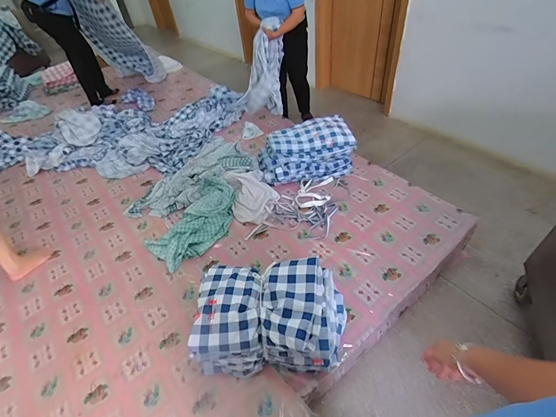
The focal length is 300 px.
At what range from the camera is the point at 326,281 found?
111.0 cm

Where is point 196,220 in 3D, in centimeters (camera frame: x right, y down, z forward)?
(-43.9, 6.5, 162.4)

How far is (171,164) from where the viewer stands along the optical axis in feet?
6.808

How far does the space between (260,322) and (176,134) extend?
168.6cm

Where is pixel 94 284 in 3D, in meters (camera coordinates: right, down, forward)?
(-0.882, 0.364, 1.459)

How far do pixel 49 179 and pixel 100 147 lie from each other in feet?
1.289

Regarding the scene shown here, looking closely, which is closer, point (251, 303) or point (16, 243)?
point (251, 303)

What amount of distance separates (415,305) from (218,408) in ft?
3.306

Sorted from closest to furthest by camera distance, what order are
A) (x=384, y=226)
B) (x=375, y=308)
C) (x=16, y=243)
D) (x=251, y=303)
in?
(x=251, y=303) → (x=375, y=308) → (x=384, y=226) → (x=16, y=243)

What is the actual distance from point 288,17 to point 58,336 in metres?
2.314

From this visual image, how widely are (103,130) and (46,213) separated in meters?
0.751

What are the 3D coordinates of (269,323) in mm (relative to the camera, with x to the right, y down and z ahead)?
(-29, 381, 1002)

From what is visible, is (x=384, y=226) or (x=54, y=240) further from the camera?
(x=54, y=240)

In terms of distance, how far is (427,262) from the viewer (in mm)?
1361

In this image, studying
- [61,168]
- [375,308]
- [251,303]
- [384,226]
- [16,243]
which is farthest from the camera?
[61,168]

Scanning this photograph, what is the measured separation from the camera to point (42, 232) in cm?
176.0

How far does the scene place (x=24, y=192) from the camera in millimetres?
2041

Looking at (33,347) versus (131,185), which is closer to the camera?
(33,347)

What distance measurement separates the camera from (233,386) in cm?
106.7

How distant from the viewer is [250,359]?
1.023 metres

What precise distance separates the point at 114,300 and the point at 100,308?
6.1 centimetres

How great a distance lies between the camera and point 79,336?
50.39 inches

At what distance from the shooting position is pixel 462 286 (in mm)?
1516
